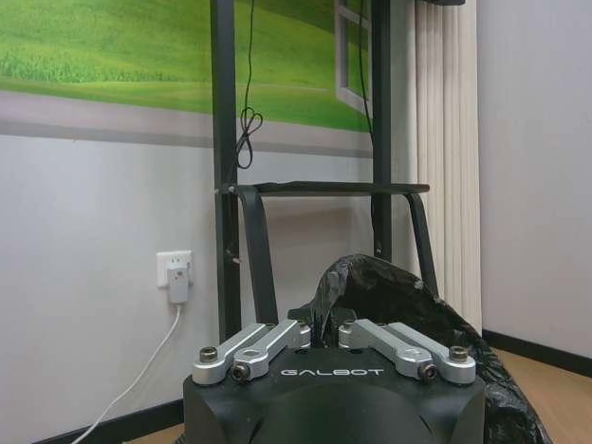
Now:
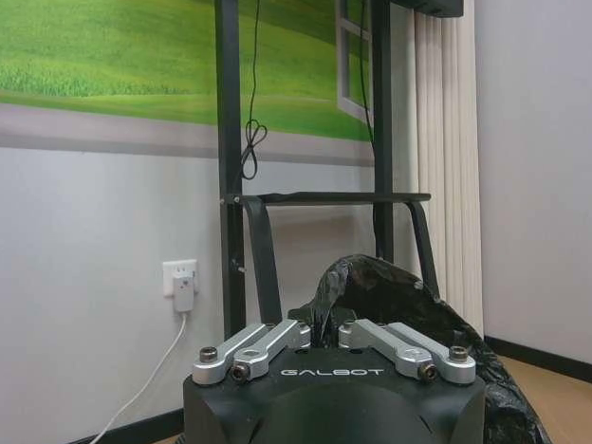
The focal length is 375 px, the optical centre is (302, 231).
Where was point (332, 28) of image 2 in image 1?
[331, 16]
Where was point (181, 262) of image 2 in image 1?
[176, 253]
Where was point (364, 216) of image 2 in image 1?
[362, 208]
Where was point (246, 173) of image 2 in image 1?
[241, 162]
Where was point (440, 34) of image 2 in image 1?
[441, 23]
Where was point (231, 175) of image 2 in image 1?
[226, 165]
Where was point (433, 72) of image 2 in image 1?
[433, 62]
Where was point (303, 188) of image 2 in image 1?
[300, 179]
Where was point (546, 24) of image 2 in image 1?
[550, 13]
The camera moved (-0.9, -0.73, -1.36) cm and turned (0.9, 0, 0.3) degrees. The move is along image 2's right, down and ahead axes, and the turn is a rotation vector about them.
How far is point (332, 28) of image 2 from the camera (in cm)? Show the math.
Match in image 1: (331, 16)
Lens distortion: small
Corrected for the turn = (331, 16) rotated by (-0.9, 0, -0.3) degrees = (330, 24)
Shift in y = 24 − 28 = -4 px, too small to triangulate
Depth by eye ≈ 116.4 cm
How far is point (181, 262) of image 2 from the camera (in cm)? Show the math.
Match in image 1: (176, 253)
Lens distortion: small
Corrected for the turn = (176, 253) rotated by (-0.9, 0, -0.3) degrees = (176, 260)
Shift in x = 176 − 181 = -5 px, too small to triangulate
Depth by eye ≈ 92.5 cm
